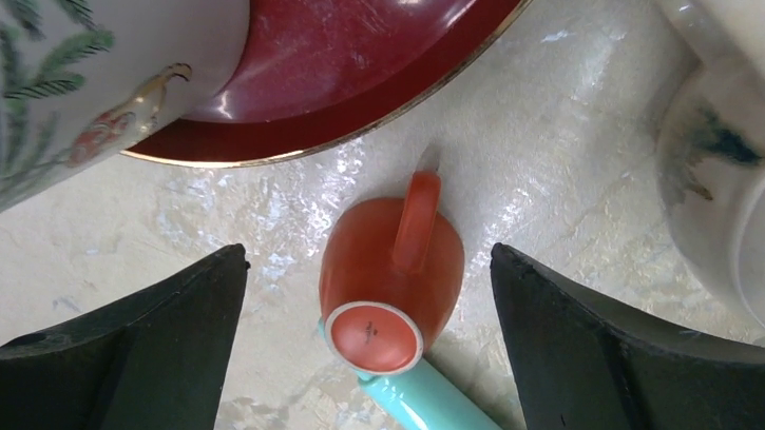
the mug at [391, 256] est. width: 2 in.
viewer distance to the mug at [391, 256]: 7 in.
